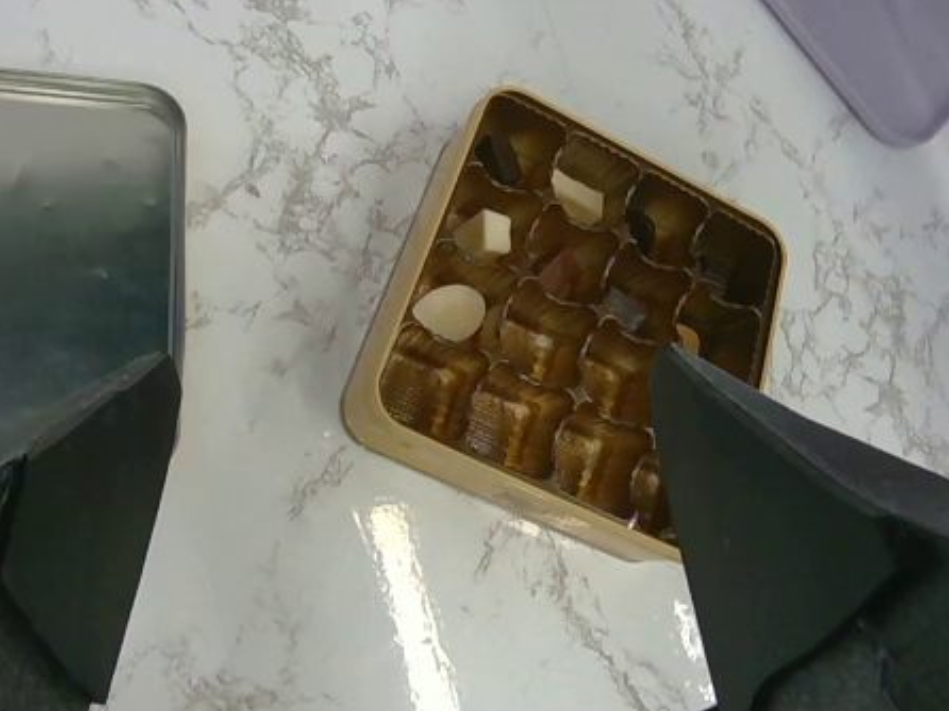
- Please say if the small cream-white chocolate near x=484, y=235 is on the left or right of the tool. Reply in plain English.
- From what I can see, right.
- Estimate the distance between the fingertips and the square gold gridded tray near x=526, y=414. Reply in plain English.
- Distance is 25.5 centimetres.
- Please estimate how far the small cream-white chocolate near x=484, y=235 lies ahead of the gripper tips along its pointing axis. Reply in plain English.
- It's 18.2 centimetres.
